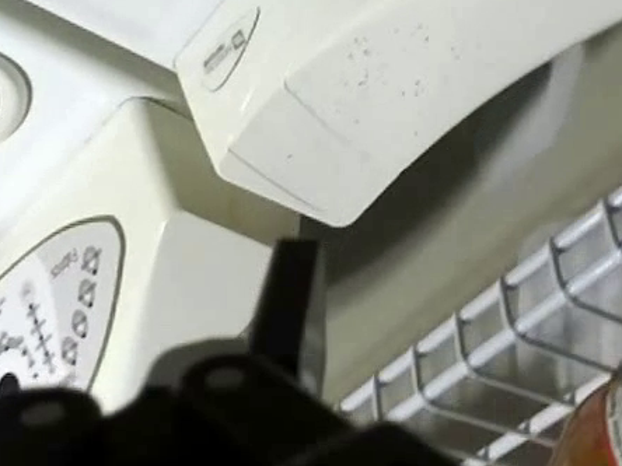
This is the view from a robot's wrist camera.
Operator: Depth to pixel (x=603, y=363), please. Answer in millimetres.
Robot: 354 millimetres.
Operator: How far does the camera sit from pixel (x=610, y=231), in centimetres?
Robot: 31.6 centimetres.
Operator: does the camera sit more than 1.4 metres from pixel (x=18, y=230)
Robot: No.
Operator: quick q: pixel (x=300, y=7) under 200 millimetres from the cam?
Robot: No.
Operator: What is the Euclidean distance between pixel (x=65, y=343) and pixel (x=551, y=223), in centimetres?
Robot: 39.4 centimetres.
